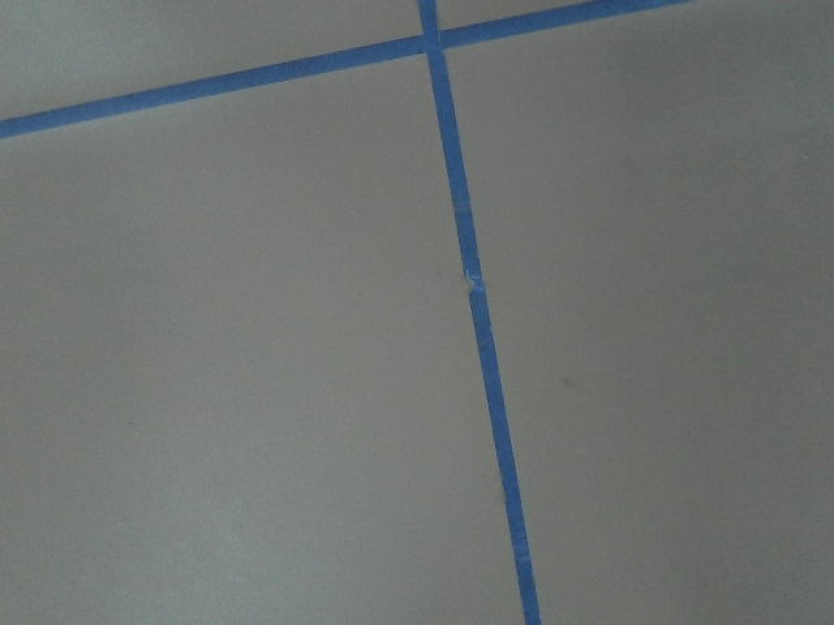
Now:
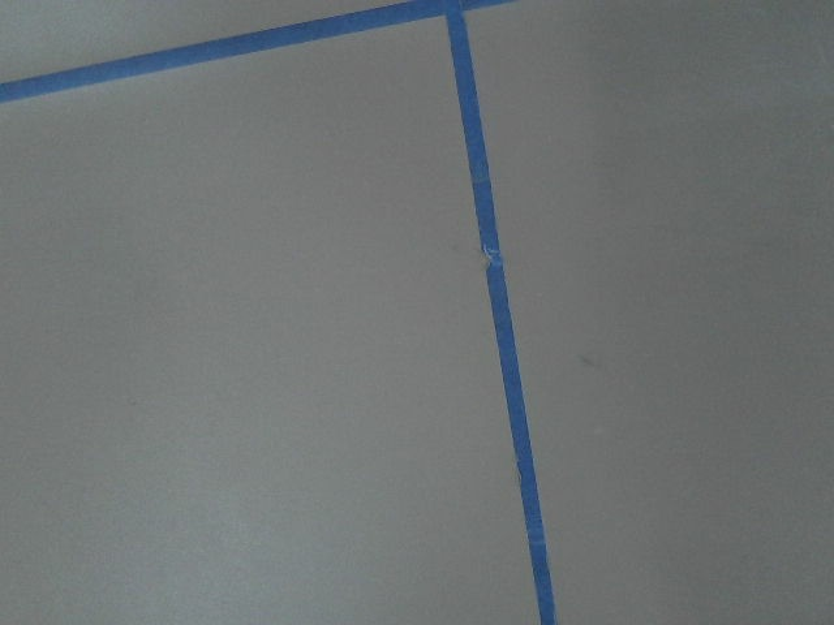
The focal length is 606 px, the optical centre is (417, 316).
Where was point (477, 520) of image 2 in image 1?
[462, 536]
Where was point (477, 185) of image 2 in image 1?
[459, 214]
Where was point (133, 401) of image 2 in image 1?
[131, 421]
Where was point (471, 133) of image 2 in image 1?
[452, 164]
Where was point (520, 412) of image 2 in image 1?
[503, 432]
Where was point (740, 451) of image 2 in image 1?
[718, 470]
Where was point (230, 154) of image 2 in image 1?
[222, 185]
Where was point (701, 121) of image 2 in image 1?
[675, 152]
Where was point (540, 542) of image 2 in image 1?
[523, 558]
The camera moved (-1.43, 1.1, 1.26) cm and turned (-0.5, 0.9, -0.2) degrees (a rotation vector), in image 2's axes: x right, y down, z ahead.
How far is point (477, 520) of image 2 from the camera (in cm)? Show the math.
Match in image 1: (462, 536)
Lens distortion: small
Corrected for the turn = (462, 536) rotated by (0.5, -0.9, 0.2) degrees = (452, 530)
Shift in x = 452 - 477 = -25 px
Pixels from centre = 452 - 417 = 35 px
Depth = (focal length * move right - pixels from centre * move ahead) / shift = (606 * (-1.43) - 35 * 1.26) / (-25) = (-866.58 - 44.1) / (-25) = -910.68 / (-25) = 36.4 cm
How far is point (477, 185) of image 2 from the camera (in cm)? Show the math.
Match in image 1: (459, 214)
Lens distortion: small
Corrected for the turn = (459, 214) rotated by (0.5, -0.9, 0.2) degrees = (450, 209)
Shift in x = 450 - 477 = -27 px
Pixels from centre = 450 - 417 = 33 px
Depth = (focal length * move right - pixels from centre * move ahead) / shift = (606 * (-1.43) - 33 * 1.26) / (-27) = (-866.58 - 41.58) / (-27) = -908.16 / (-27) = 33.6 cm
